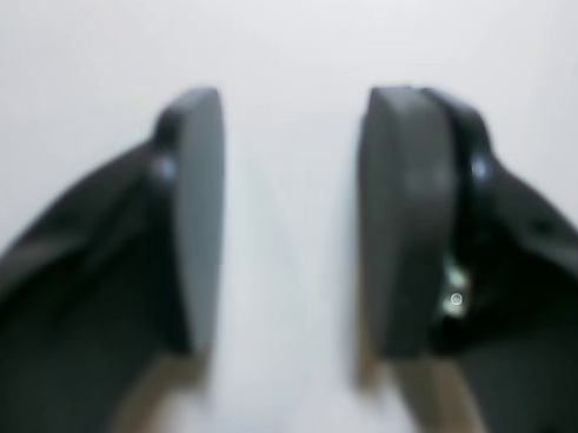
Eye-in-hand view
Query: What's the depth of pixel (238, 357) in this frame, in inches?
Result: 5.2 in.
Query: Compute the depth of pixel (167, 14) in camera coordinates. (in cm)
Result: 12.2 cm.
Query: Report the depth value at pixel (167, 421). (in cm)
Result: 13.5 cm.
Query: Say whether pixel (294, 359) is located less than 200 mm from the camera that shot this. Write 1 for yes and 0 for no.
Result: 1
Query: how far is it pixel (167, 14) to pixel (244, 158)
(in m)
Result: 0.031 m.
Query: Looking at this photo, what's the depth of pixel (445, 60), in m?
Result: 0.124 m.
